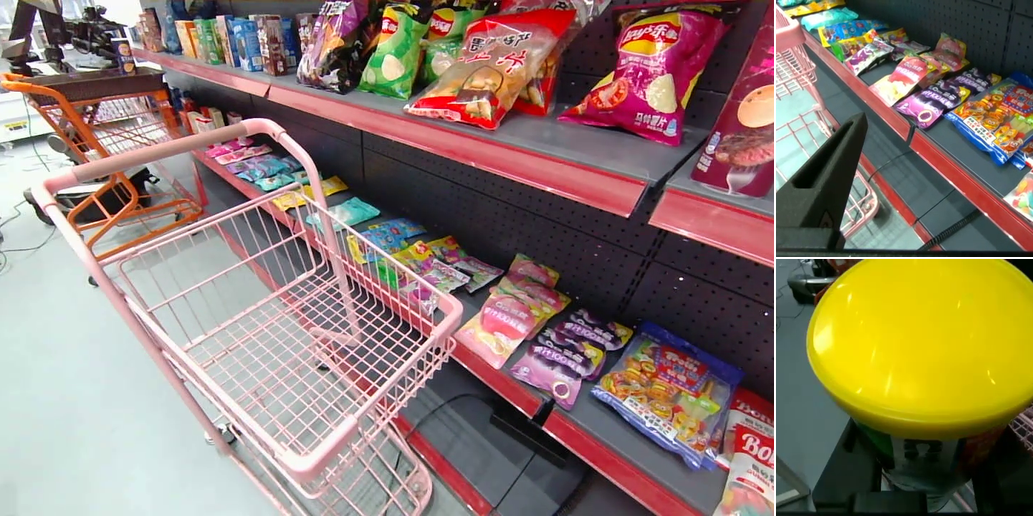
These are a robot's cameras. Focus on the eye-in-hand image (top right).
measured depth of the candy bags at column 1003, row 113: 17.3 in
Euclidean the candy bags at column 1003, row 113–the point at column 1031, row 166: 4.5 in
the point at column 929, row 96 z-depth: 21.6 in
depth of the point at column 782, row 210: 3.0 in
the point at column 927, row 86 distance to camera: 23.7 in
camera range to the point at column 1002, row 88: 19.5 in
the point at column 1031, row 166 distance from viewpoint: 15.1 in
closer to camera (the point at column 889, row 104 vs the point at column 876, row 200): the point at column 889, row 104
